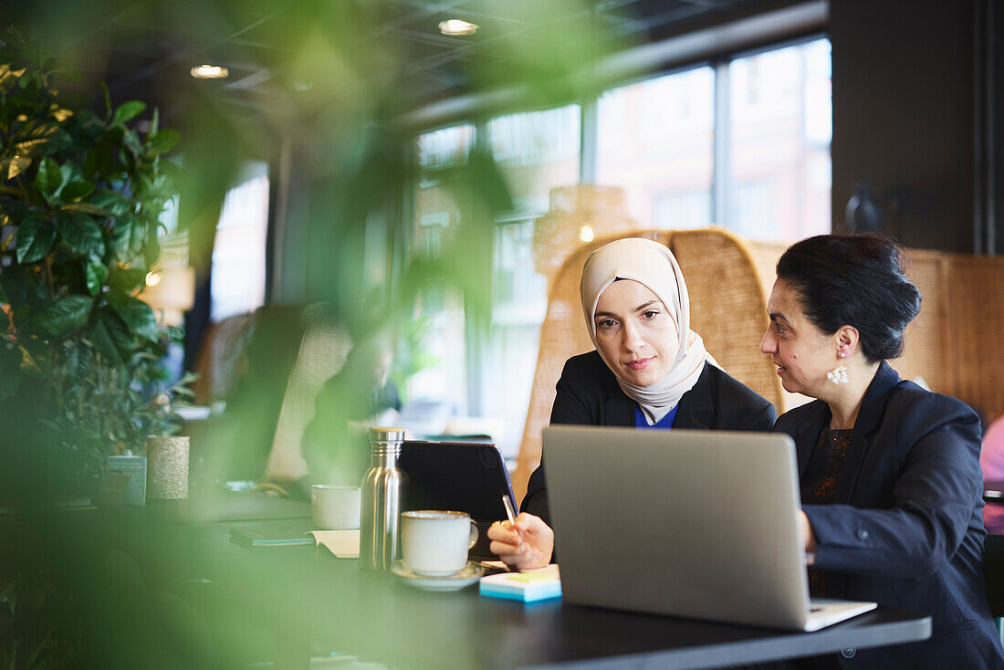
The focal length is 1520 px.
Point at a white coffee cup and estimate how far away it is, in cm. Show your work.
Location: (437, 540)
Endpoints: (402, 546), (477, 536)
Span in the image = sqrt((477 - 402)^2 + (546 - 536)^2) = 76 px
Actual span: about 11.6 cm
Distance from the camera = focal length * actual span / span in the image = 1520 * 11.6 / 76 = 232.0 cm
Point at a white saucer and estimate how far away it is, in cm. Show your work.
Location: (439, 581)
Endpoints: (391, 570), (480, 578)
Span in the image = sqrt((480 - 391)^2 + (578 - 570)^2) = 89 px
Actual span: about 13.6 cm
Distance from the camera = focal length * actual span / span in the image = 1520 * 13.6 / 89 = 232.3 cm
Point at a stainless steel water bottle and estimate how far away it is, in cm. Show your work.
Location: (381, 500)
Endpoints: (377, 569), (388, 428)
Span in the image = sqrt((388 - 377)^2 + (569 - 428)^2) = 141 px
Actual span: about 22.2 cm
Distance from the camera = focal length * actual span / span in the image = 1520 * 22.2 / 141 = 239.3 cm
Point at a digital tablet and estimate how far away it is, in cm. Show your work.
Location: (457, 482)
Endpoints: (402, 447), (505, 513)
Span in the image = sqrt((505 - 402)^2 + (513 - 447)^2) = 122 px
Actual span: about 20.1 cm
Distance from the camera = focal length * actual span / span in the image = 1520 * 20.1 / 122 = 250.4 cm
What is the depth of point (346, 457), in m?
1.34
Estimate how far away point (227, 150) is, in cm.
127.4
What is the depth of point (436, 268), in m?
1.26
